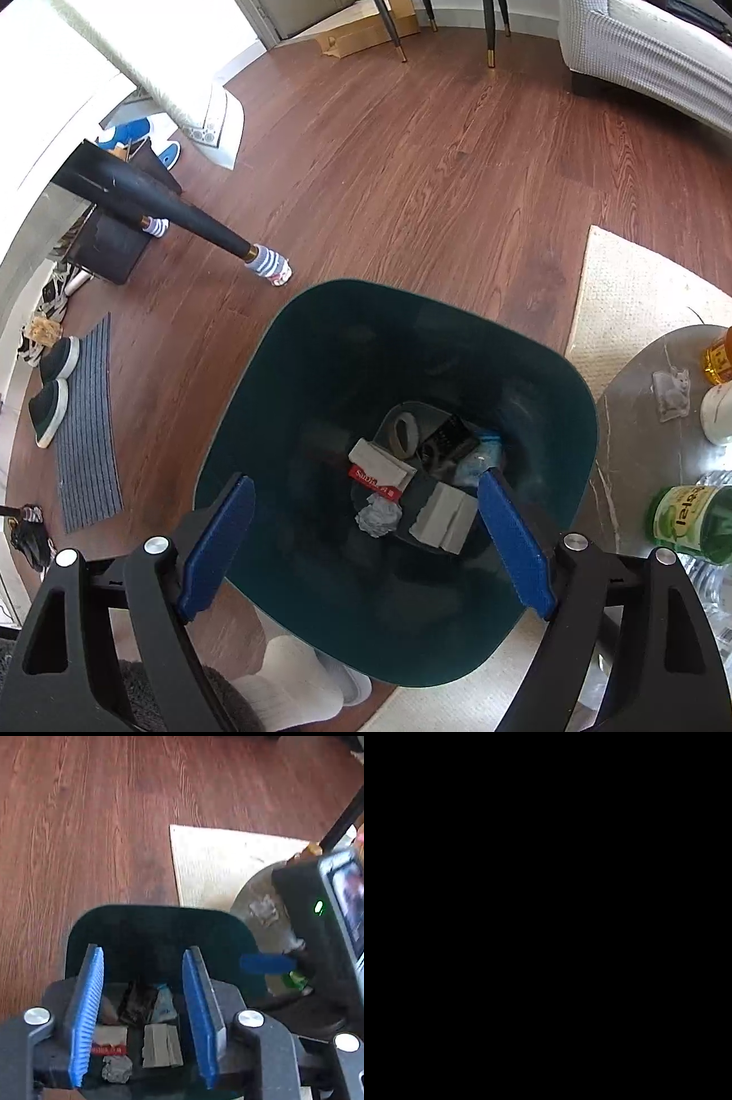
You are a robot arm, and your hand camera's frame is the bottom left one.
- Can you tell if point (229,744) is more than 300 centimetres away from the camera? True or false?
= False.
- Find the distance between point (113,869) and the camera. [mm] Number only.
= 712
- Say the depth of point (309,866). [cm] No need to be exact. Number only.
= 15
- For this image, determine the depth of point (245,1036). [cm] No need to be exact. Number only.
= 8
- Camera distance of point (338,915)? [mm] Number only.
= 144
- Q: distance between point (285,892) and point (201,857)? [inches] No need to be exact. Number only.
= 25
